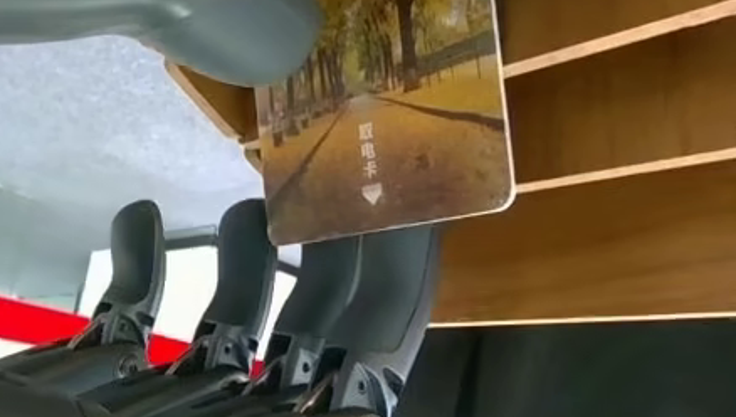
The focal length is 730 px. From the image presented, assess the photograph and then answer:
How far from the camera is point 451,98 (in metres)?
0.112

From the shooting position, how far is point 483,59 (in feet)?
0.356

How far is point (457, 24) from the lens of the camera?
111 millimetres

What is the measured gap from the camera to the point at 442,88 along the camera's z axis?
113 mm

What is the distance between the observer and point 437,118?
4.49 inches

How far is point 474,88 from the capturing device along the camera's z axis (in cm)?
11.0

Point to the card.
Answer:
(387,101)
